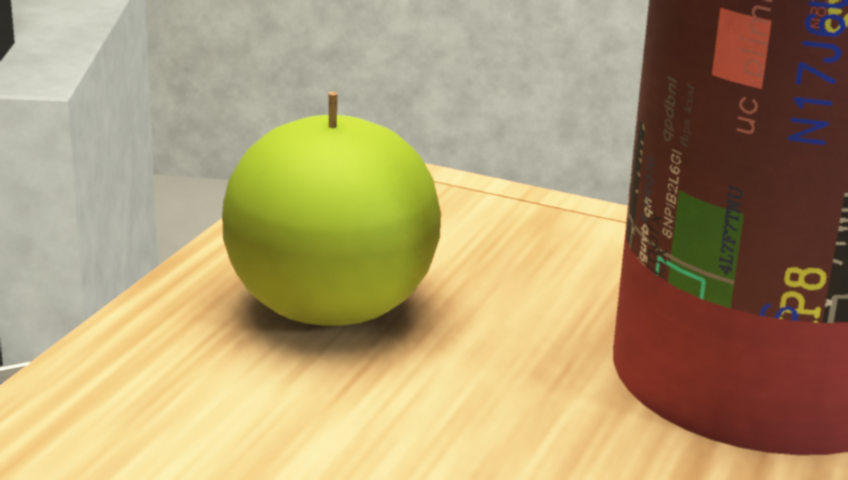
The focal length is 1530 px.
* **pixel x=484, y=230 distance from lens (centimetres):** 51.4
* **pixel x=384, y=145 camera distance (centimetres):** 43.4
* **real distance pixel x=384, y=175 to pixel x=253, y=97 (centimetres):** 301.1
